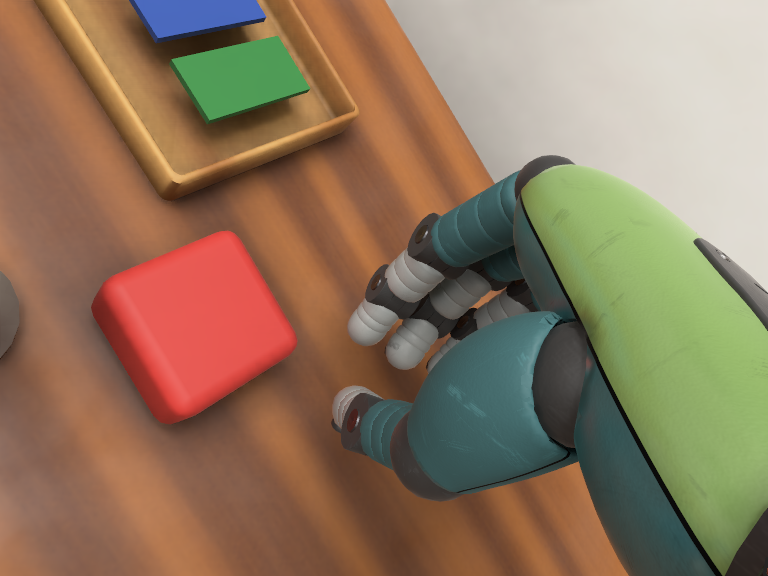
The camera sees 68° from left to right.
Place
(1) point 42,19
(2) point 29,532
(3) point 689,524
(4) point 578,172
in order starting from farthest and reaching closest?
(1) point 42,19, (2) point 29,532, (4) point 578,172, (3) point 689,524

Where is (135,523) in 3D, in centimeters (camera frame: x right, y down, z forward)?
(-7.9, 7.5, 18.1)

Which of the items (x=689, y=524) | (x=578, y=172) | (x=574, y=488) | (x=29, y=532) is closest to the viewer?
(x=689, y=524)

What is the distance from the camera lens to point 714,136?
490 millimetres

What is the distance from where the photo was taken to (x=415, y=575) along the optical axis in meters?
0.231

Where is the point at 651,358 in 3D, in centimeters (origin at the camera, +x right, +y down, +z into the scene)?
(3.8, 1.0, 8.2)

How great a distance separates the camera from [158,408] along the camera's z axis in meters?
0.181

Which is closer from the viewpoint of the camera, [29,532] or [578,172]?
[578,172]

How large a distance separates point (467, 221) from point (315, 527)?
5.17 inches

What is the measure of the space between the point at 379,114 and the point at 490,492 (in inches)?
7.65

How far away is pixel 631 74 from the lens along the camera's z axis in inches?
20.12

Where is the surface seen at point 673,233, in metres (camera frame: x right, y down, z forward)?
(0.053, -0.010, 0.104)

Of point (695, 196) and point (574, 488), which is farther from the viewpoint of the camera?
point (695, 196)

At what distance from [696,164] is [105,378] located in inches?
20.04

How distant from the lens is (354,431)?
0.161 metres

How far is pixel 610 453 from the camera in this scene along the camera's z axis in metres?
0.081

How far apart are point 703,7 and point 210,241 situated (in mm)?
457

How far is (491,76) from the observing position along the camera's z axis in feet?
1.969

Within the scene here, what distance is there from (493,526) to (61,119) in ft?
0.796

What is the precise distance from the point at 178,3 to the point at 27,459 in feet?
0.560

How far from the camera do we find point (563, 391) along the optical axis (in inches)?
3.67

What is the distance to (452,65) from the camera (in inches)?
24.58

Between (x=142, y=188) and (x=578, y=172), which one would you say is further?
(x=142, y=188)
